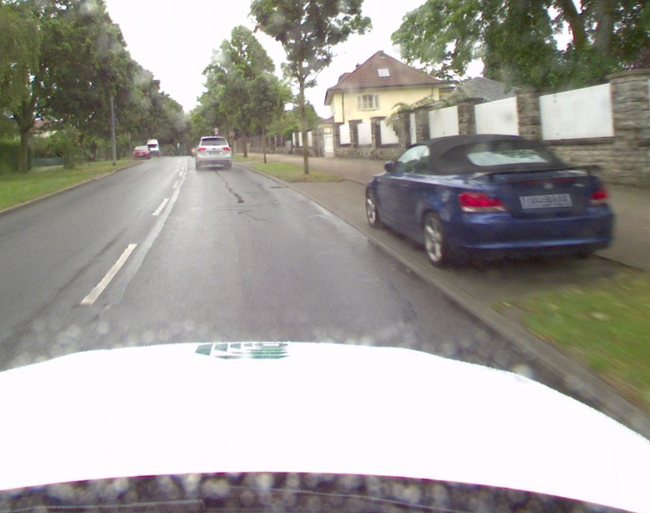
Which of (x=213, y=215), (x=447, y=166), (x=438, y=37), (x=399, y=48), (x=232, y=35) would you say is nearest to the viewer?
(x=447, y=166)

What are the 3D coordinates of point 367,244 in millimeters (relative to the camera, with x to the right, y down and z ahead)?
(519, -187, 8037)

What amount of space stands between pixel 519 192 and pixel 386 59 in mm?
58669

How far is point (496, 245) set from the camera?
5952mm

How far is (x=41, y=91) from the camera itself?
24.2 metres

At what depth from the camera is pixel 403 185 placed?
7410 mm

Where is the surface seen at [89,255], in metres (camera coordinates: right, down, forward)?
(-3.10, 0.02, 7.21)

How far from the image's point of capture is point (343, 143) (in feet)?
108

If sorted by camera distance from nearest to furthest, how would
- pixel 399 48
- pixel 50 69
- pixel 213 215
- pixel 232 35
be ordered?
pixel 213 215, pixel 399 48, pixel 50 69, pixel 232 35

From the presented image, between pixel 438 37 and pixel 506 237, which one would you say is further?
pixel 438 37

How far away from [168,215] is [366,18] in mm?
11400

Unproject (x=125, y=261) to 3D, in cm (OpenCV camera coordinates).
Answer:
(-244, 8, 681)

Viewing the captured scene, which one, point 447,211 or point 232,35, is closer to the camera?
point 447,211

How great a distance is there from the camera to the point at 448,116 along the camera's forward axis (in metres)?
19.4

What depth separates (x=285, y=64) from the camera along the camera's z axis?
20547 mm

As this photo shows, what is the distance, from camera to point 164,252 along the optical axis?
738cm

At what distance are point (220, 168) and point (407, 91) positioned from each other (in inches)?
1442

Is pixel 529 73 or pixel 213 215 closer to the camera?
pixel 213 215

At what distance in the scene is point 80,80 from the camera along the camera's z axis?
2594 cm

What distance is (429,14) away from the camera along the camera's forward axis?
2187cm

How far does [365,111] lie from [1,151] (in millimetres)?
36594

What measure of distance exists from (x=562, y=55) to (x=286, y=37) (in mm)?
11041

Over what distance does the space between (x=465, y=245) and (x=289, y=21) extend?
537 inches
